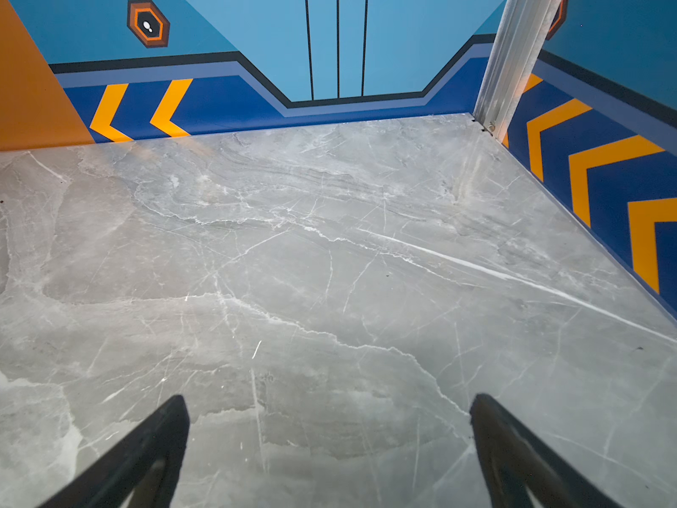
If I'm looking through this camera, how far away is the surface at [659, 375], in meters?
Around 0.177 m

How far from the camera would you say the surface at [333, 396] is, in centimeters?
Around 16.9 cm

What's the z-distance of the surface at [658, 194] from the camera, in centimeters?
Around 25.8 cm

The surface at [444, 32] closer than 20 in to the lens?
Yes

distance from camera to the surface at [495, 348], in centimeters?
Around 18.8 cm

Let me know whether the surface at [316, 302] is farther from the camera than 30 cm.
No

